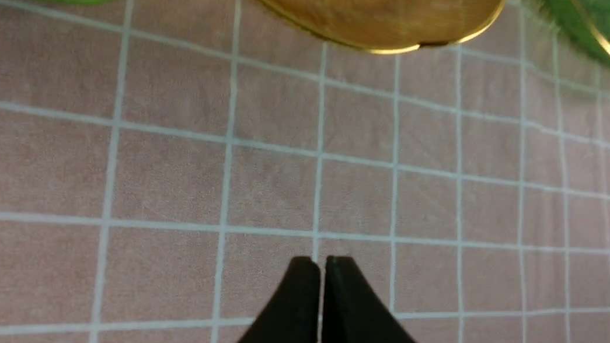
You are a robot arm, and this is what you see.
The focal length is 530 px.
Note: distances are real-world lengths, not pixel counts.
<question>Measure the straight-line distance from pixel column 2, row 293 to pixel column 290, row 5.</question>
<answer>17.0 cm.</answer>
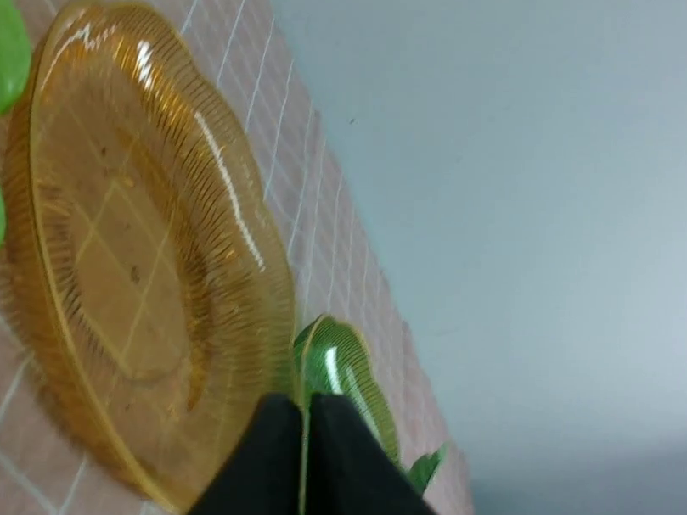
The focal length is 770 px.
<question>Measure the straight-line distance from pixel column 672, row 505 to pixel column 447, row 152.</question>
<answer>68.6 cm.</answer>
